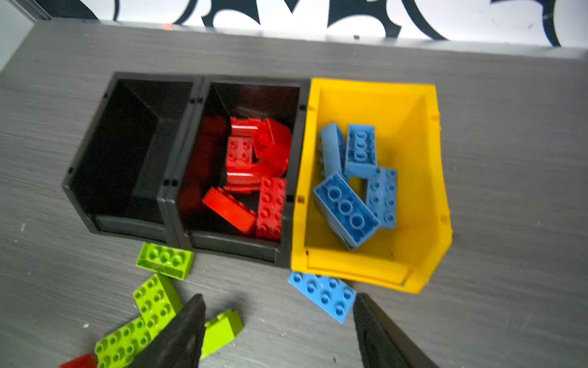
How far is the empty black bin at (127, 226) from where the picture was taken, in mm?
~231 millimetres
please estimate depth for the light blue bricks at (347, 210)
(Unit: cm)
~20.7 centimetres
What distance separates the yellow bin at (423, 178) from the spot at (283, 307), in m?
~0.187 metres
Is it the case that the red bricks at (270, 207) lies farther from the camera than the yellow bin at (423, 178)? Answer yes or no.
yes
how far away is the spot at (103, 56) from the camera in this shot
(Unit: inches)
~15.3 inches
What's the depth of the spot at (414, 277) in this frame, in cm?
~18.0 centimetres
